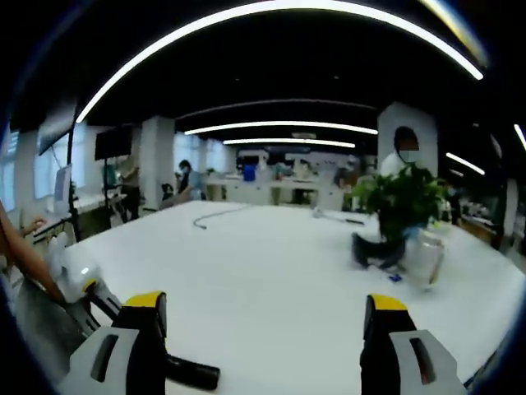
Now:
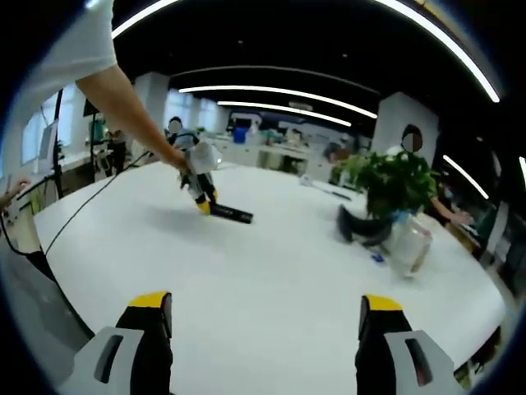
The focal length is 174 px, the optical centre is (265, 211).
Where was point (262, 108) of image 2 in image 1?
[267, 142]
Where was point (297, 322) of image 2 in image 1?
[319, 350]
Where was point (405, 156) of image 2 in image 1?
[409, 171]
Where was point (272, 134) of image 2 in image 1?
[280, 168]
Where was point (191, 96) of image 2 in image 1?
[197, 138]
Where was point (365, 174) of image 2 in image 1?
[373, 197]
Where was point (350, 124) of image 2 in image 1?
[354, 145]
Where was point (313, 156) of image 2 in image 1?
[323, 185]
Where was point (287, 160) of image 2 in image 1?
[298, 192]
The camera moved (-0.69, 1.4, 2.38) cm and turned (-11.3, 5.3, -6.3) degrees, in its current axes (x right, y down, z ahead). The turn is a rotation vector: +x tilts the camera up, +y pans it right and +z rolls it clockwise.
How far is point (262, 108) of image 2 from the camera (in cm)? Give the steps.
Match in image 1: (267, 142)
Lens distortion: too large to triangulate
Estimated depth ≈ 417.2 cm
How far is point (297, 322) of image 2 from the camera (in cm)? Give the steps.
Match in image 1: (319, 350)
Lens distortion: too large to triangulate
Estimated depth ≈ 21.8 cm
